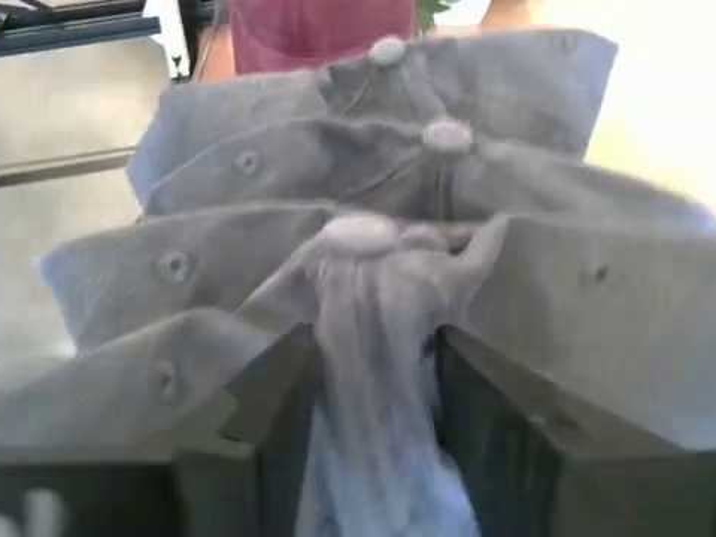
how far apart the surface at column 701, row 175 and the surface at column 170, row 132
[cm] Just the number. 37.7
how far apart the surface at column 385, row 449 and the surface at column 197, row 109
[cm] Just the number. 15.6
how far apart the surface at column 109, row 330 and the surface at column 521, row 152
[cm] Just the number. 14.5
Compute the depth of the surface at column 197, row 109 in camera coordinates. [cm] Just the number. 19.5
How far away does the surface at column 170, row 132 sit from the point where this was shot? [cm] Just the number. 19.2
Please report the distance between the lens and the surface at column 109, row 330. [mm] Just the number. 138
